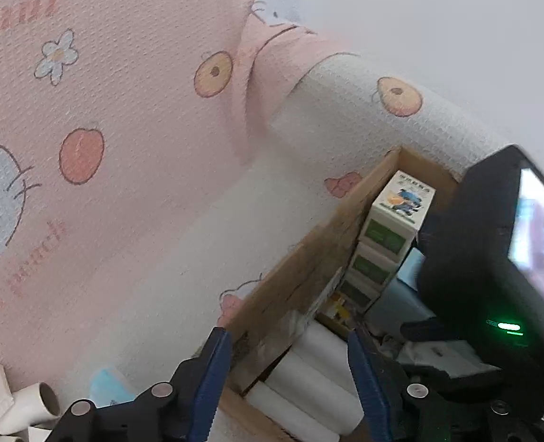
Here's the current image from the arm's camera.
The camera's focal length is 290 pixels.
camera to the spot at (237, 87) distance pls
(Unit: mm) It's about 375mm away.
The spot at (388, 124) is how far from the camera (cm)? 29.8cm.
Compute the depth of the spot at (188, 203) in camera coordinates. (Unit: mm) The spot at (188, 203) sits about 418mm away.
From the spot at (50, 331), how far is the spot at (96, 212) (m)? Around 0.164m, point to point.
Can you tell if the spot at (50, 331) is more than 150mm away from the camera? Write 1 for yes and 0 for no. 1
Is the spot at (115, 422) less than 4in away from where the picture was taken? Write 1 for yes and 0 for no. 1
